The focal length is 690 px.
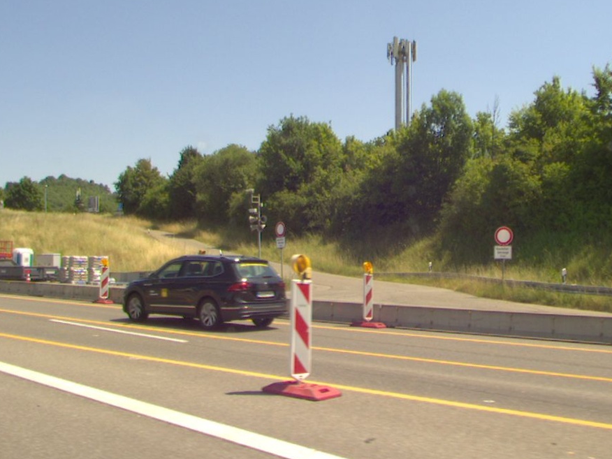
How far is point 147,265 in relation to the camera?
5034cm

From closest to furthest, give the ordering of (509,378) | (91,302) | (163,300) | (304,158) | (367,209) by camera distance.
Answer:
(509,378) < (163,300) < (91,302) < (367,209) < (304,158)

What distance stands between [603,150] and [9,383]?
107 feet

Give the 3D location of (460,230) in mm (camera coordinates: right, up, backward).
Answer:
(10344, -91, -44984)

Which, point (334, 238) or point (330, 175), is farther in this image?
point (330, 175)

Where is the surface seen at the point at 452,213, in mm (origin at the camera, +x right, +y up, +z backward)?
(9945, 1040, -45832)

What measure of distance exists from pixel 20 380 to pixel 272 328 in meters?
8.02

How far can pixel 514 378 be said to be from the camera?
29.6 feet

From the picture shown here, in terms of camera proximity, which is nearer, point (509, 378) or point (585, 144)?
point (509, 378)

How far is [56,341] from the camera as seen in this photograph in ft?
42.6

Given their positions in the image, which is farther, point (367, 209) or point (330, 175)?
point (330, 175)

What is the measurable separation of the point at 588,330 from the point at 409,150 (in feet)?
129

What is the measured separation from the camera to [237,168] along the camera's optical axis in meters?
77.8

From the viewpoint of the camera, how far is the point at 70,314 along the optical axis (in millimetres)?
19326

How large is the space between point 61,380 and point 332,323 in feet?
31.2

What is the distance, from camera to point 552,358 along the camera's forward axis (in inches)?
438

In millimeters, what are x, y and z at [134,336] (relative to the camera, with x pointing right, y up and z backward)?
(-3423, -2071, -14013)

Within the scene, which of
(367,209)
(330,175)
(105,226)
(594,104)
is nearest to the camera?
(594,104)

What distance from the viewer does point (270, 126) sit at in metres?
65.9

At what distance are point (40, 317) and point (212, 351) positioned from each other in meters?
8.33

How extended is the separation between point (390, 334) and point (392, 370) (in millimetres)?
5327

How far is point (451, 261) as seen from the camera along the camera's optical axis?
138 ft

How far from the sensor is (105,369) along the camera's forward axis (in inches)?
384
